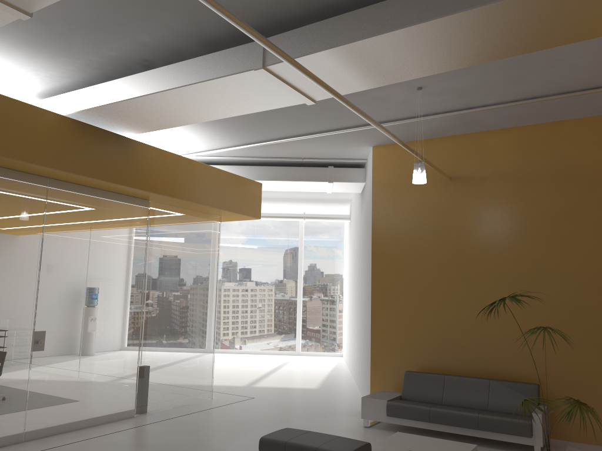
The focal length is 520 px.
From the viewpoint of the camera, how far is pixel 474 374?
7.79 m

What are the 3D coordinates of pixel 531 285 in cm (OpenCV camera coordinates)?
(333, 87, 754)

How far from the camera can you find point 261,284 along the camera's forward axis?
55.6 feet

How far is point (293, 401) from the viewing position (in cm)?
920

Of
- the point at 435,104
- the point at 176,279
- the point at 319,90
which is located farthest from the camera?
the point at 176,279

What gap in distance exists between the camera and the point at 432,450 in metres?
5.93

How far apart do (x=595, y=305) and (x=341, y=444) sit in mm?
4271

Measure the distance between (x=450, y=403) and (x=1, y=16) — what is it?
701 cm

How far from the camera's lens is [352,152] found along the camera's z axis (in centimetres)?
958

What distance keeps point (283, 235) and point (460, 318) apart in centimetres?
967

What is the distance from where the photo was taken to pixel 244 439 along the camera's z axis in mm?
6709

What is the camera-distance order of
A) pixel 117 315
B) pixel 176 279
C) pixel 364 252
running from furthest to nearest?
pixel 364 252 > pixel 176 279 > pixel 117 315

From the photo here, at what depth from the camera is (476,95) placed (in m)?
6.78

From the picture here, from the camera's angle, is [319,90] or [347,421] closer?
[319,90]

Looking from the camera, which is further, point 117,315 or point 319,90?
point 117,315

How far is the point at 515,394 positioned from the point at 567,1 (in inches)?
204

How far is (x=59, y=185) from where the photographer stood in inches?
272

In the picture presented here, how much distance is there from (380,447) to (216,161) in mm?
6448

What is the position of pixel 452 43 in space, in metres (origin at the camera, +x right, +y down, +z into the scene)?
(1.31, -1.58, 4.52)

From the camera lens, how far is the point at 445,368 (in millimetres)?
8021

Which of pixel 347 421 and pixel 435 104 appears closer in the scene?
pixel 435 104

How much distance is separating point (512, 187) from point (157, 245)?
5563 mm

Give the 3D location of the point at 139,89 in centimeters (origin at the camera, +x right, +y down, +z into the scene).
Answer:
(-184, -155, 592)
